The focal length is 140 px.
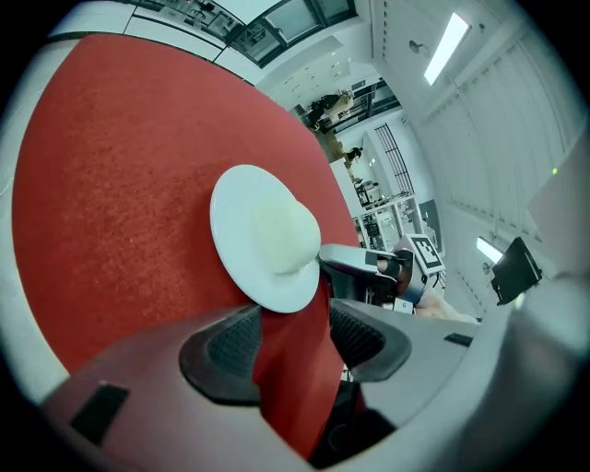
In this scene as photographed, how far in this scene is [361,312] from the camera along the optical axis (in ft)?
0.210

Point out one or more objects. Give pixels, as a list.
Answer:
- plate (233, 217)

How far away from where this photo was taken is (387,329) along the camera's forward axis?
0.046 m

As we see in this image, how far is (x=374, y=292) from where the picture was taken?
5.91 inches
